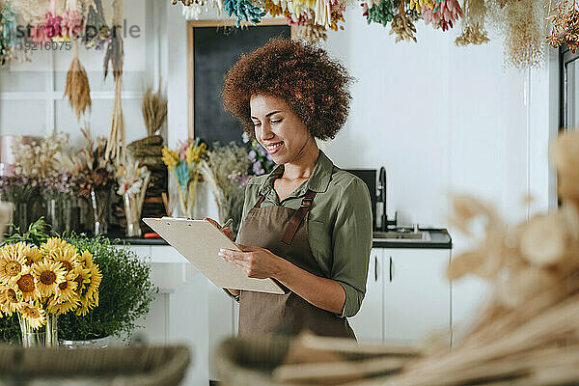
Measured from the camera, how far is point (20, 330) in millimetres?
1948

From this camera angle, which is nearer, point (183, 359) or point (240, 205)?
point (183, 359)

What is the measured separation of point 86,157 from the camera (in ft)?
15.4

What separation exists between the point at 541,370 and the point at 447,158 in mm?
4263

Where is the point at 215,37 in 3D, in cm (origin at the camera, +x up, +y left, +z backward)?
(107, 51, -461)

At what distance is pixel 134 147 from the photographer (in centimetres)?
470

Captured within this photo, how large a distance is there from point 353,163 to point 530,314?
4221mm

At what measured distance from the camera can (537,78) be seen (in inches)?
138

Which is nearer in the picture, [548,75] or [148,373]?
[148,373]

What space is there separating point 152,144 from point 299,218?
121 inches

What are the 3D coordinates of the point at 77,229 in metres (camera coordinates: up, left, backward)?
(-0.25, 1.48, -4.71)

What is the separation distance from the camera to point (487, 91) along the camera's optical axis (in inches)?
163

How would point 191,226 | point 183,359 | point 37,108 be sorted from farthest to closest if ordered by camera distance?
1. point 37,108
2. point 191,226
3. point 183,359

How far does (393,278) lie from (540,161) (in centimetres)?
108

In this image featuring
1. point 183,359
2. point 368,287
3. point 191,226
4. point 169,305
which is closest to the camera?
point 183,359

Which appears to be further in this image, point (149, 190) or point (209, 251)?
point (149, 190)

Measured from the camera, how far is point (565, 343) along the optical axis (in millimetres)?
452

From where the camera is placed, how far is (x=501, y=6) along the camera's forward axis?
2811 mm

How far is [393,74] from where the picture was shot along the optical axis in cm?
463

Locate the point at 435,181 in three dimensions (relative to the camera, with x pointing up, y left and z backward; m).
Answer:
(0.08, -1.00, -4.62)

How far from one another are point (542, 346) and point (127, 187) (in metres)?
4.21

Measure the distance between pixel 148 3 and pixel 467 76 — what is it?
2316mm

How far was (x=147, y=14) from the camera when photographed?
4.84 metres
